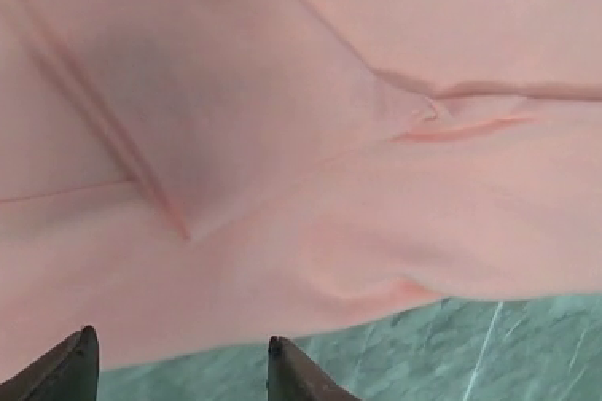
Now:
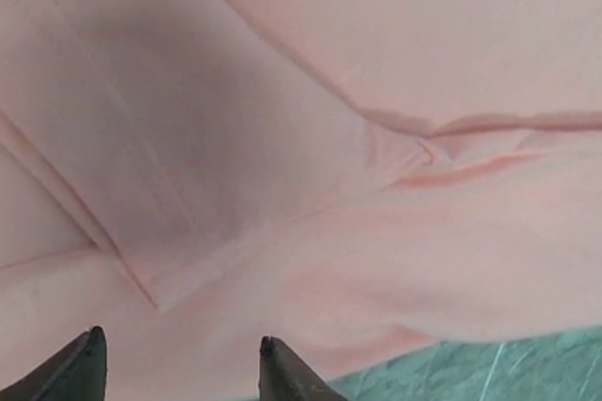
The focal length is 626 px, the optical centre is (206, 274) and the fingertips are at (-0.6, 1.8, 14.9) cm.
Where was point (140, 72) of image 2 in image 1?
[183, 19]
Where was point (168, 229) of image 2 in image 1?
[200, 167]
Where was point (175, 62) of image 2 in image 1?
[214, 12]
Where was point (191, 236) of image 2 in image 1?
[221, 173]
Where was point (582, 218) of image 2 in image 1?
[571, 186]
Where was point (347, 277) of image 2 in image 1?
[359, 227]
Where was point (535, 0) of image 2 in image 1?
out of view
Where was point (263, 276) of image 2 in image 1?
[283, 218]
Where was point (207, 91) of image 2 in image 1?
[240, 41]
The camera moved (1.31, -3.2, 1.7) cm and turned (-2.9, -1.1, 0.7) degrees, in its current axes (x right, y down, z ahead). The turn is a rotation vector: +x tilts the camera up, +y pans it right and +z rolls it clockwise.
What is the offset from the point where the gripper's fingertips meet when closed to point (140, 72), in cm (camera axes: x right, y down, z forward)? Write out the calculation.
Match in image 1: (183, 19)
Lens distortion: small
Without the rotation = (183, 19) rotated by (2.9, 1.1, -0.7) degrees = (191, -18)
Parallax in y = -18 − 72 = -90 px
Pixels from centre = -18 − 274 = -292 px
Depth = (focal length × move down − pixels from centre × move ahead) ÷ parallax = (626 × (-3.2) − (-292) × 1.7) ÷ (-90) = (-2003.2 − (-496.4)) ÷ (-90) = -1506.8 ÷ (-90) = 16.7 cm
Right of the camera = (x − centre x) × depth ÷ focal length = (140 − 206) × 16.7 ÷ 626 = -1.8 cm
Down from the camera = (y − centre y) × depth ÷ focal length = (72 − 274) × 16.7 ÷ 626 = -5.4 cm
From the fingertips = (right, down, depth) − fingertips = (-1.8, -5.4, 16.7) − (-0.6, 1.8, 14.9) = (-1.2, -7.2, 1.8) cm
Would closing now pinch that exact spot? no
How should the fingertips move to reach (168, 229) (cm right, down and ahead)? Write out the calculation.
Match in image 1: (200, 167)
Lens distortion: small
Without the rotation = (200, 167) rotated by (2.9, 1.1, -0.7) degrees = (211, 134)
Parallax in y = 134 − 229 = -95 px
Pixels from centre = 134 − 274 = -140 px
Depth = (focal length × move down − pixels from centre × move ahead) ÷ parallax = (626 × (-3.2) − (-140) × 1.7) ÷ (-95) = (-2003.2 − (-238)) ÷ (-95) = -1765.2 ÷ (-95) = 18.6 cm
Right of the camera = (x − centre x) × depth ÷ focal length = (168 − 206) × 18.6 ÷ 626 = -1.1 cm
Down from the camera = (y − centre y) × depth ÷ focal length = (229 − 274) × 18.6 ÷ 626 = -1.3 cm
From the fingertips = (right, down, depth) − fingertips = (-1.1, -1.3, 18.6) − (-0.6, 1.8, 14.9) = (-0.5, -3.1, 3.7) cm
Would closing now pinch that exact spot? no
